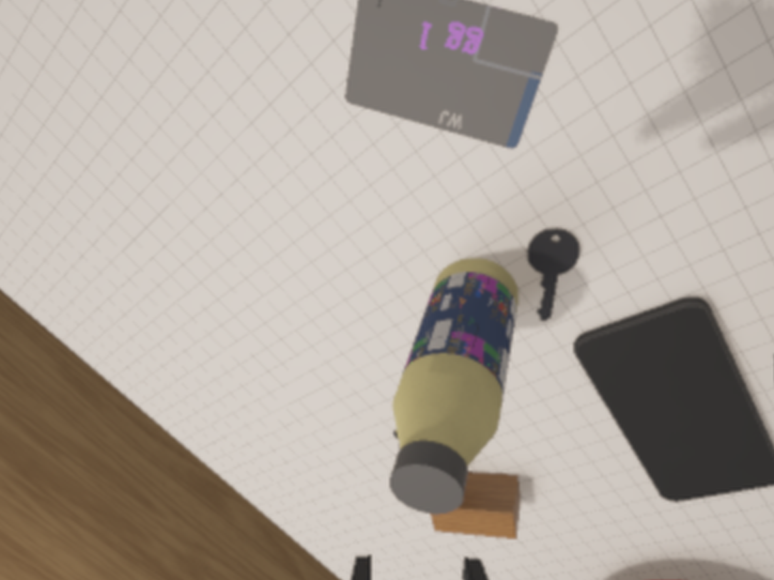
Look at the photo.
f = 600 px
Prompt: Straight-line distance, gripper fingertips to the block seen at <484, 508> (centimetres)?
Response: 27.7 centimeters.

Prompt: Where is the card relative to my fingertips, in my own frame (centimetres)?
Response: To get to the card: 1.8 centimeters right, 10.4 centimeters up and 19.4 centimeters forward.

Prompt: Up or down, and how much, to bring the fingers in line with the key in the wrist camera picture (centimetres)?
Response: You need 1.1 centimeters up.

Prompt: Along the approach vector, what's the offset from the TCP to the key (centimetres)?
Response: 19.7 centimeters in the pointing direction.

Prompt: How far would the fingers have to move in a straight line to touch the phone (centimetres)?
Response: 25.6 centimeters away.

Prompt: Is the tool tip left of the key?
Response: yes

Prompt: Where is the bottle left-right relative to the gripper fingers, and how far (centimetres)?
Response: Roughly 2.2 centimeters right.

